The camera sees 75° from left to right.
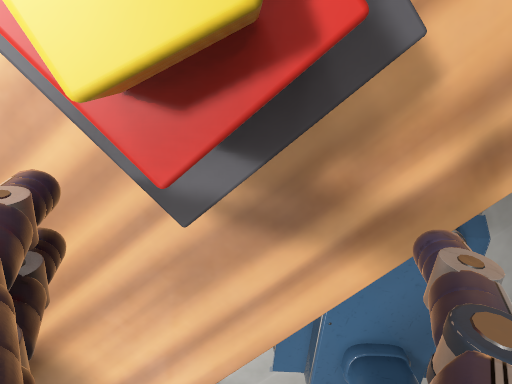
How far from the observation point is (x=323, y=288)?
251 mm

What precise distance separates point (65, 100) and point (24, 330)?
7.9 cm

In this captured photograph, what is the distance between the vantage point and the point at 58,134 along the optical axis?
0.669 feet

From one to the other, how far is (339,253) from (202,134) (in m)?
0.19

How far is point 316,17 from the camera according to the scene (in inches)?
2.60

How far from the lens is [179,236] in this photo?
0.23m

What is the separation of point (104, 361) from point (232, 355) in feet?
0.34

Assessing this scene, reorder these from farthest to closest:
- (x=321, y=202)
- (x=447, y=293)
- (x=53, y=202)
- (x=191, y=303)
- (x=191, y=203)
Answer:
(x=191, y=303), (x=321, y=202), (x=191, y=203), (x=53, y=202), (x=447, y=293)

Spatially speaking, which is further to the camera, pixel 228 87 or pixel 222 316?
pixel 222 316

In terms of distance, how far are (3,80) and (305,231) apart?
0.674 feet

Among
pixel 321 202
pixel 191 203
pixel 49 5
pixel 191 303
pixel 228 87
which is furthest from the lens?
pixel 191 303

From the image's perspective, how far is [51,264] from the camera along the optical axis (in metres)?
0.11

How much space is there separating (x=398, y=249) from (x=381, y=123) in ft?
0.31

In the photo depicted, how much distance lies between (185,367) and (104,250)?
122 millimetres

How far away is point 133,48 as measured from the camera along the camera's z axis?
4.9 cm

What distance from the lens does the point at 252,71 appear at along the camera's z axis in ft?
0.23

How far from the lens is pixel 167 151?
0.07m

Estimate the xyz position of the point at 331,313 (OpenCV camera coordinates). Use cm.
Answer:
(19.3, 31.1, 85.6)

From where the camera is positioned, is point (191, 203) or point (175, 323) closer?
point (191, 203)

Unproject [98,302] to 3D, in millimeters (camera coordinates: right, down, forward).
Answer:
(-118, 83, 250)

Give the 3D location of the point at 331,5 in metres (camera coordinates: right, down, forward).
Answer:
(0.015, -0.036, 0.065)

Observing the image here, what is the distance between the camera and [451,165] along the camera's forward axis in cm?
21.8

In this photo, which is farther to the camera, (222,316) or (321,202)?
(222,316)
